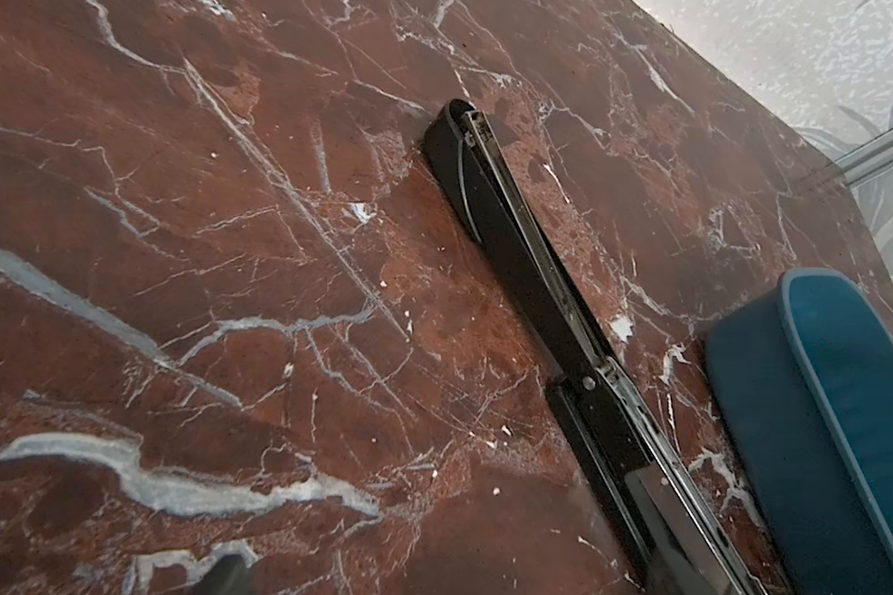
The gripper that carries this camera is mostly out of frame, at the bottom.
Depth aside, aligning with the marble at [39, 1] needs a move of fifteen centimetres left and six centimetres up.
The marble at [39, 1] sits twenty-three centimetres from the camera.
